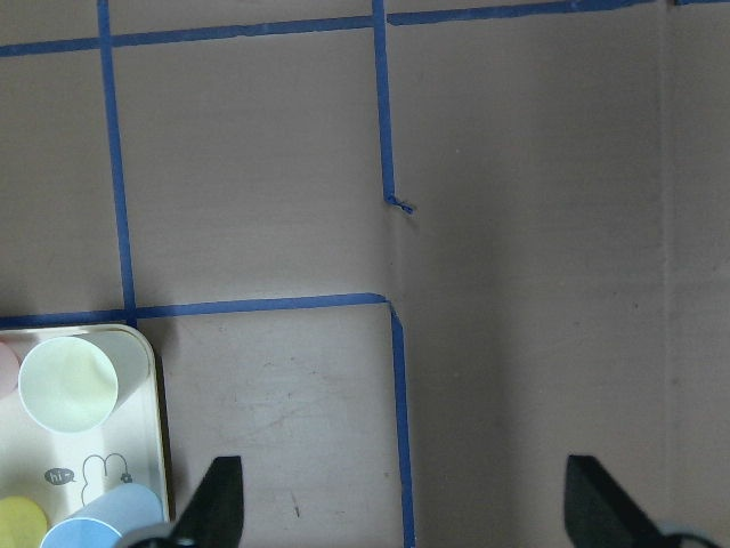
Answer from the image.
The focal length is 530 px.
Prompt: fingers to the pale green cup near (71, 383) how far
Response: around 41.9 centimetres

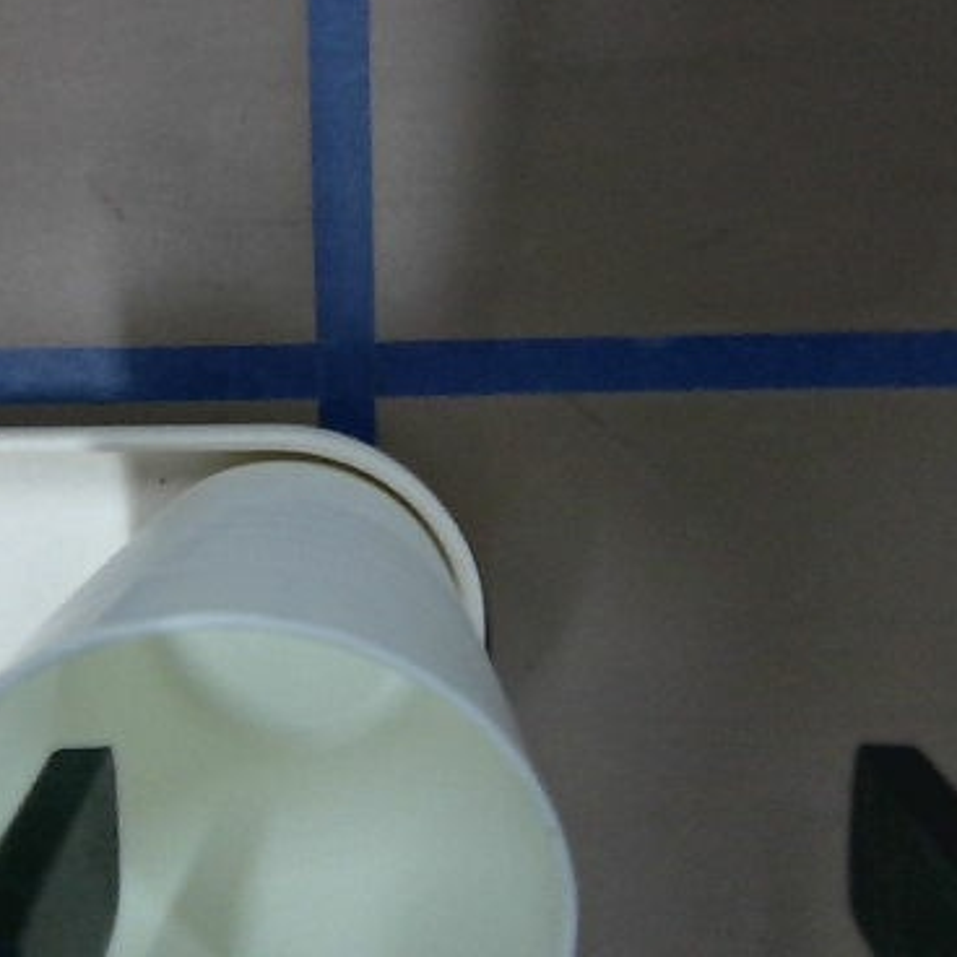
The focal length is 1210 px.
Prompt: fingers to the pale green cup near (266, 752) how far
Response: around 7.2 centimetres

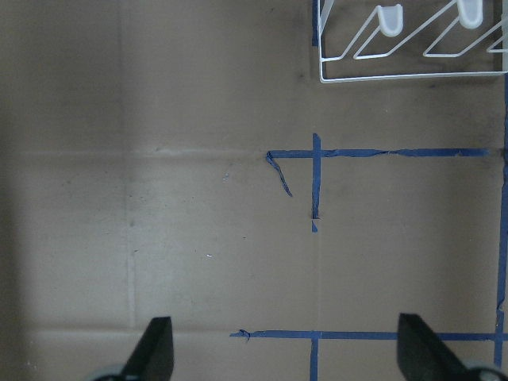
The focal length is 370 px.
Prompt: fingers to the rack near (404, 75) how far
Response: around 40.0 centimetres

